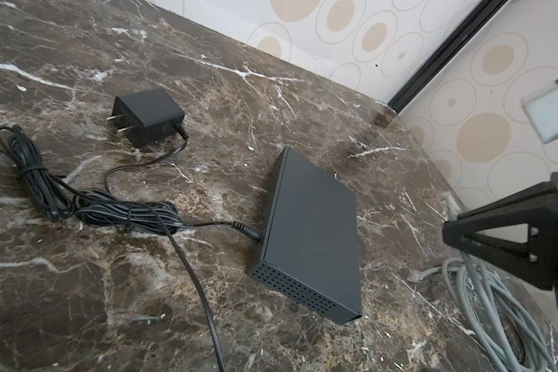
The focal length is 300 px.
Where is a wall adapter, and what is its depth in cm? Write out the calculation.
Position in the image: (148, 114)
Endpoints: (115, 126), (177, 104)
Apparent size = sqrt((177 - 115)^2 + (126 - 104)^2) = 66 px
True size ≈ 5.6 cm
Depth = focal length * true size / apparent size = 300 * 5.6 / 66 = 25.5 cm
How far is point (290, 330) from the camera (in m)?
0.240
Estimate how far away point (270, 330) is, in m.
0.230
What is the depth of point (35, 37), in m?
0.267
